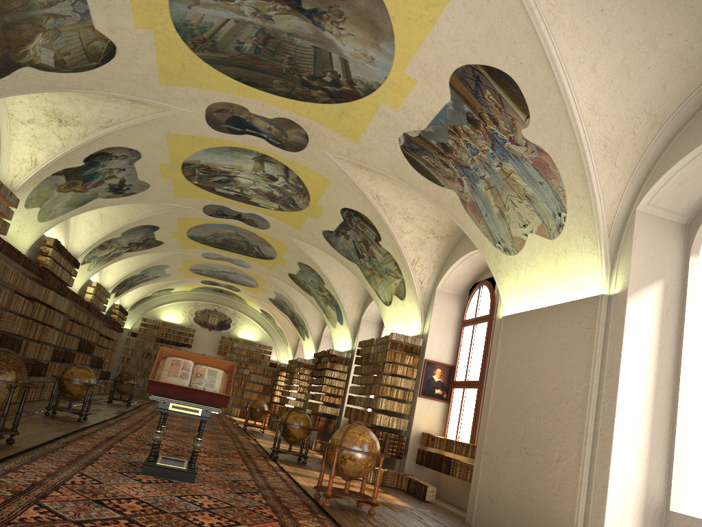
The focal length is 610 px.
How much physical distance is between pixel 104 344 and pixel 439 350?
69.8 ft

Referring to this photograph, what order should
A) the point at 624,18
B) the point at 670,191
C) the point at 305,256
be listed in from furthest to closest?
1. the point at 305,256
2. the point at 670,191
3. the point at 624,18

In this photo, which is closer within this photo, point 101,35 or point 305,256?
point 101,35

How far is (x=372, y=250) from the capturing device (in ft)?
58.4

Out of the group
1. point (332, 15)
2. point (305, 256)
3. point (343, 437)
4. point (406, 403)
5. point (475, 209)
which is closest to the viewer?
point (332, 15)

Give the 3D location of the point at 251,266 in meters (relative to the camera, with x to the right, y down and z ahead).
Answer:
(-4.75, -0.43, 29.14)

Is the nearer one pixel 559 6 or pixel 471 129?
pixel 559 6

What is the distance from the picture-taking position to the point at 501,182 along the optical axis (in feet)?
35.4

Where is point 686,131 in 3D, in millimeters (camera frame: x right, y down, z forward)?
(4592, -1972, 8317)

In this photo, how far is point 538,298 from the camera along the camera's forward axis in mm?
10892

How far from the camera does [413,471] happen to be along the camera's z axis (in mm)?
15481

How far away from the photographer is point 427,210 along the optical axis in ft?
49.5

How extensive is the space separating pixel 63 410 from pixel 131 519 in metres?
10.1

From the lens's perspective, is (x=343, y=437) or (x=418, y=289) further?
(x=418, y=289)

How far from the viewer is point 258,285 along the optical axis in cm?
3290

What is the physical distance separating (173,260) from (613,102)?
2478 cm

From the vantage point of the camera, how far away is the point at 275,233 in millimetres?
22325

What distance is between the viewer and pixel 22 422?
12846 mm

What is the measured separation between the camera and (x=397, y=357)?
15.9 metres

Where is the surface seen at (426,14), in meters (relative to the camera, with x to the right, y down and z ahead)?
(1.09, -3.76, 8.77)

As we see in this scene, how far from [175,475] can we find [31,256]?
39.3ft

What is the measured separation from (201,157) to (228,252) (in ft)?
37.9

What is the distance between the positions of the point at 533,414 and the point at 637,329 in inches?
93.5
